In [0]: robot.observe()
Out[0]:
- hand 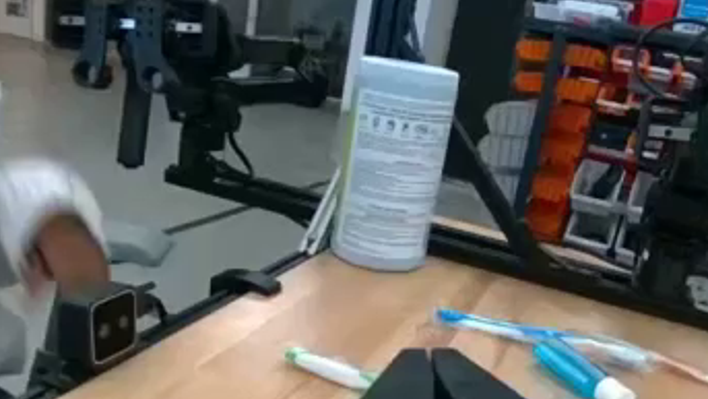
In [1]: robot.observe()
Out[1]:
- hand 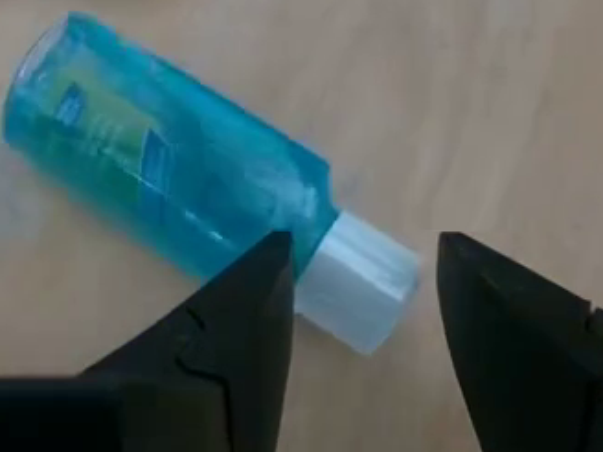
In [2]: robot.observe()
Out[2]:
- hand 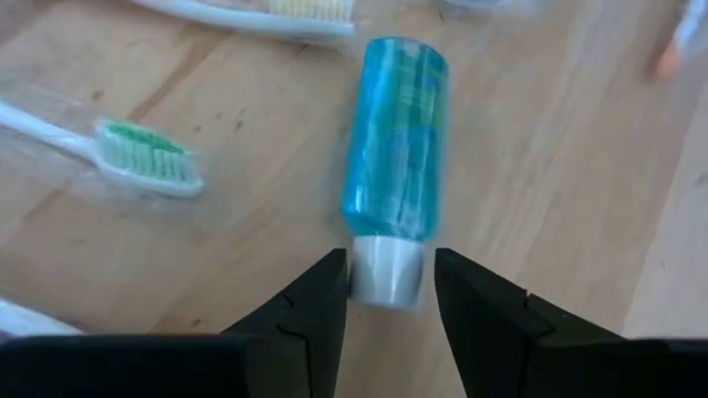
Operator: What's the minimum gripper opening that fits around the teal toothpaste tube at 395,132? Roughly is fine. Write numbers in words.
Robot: Twenty-eight millimetres.
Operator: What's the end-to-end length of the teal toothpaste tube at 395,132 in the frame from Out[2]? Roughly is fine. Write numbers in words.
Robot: Eighty-one millimetres.
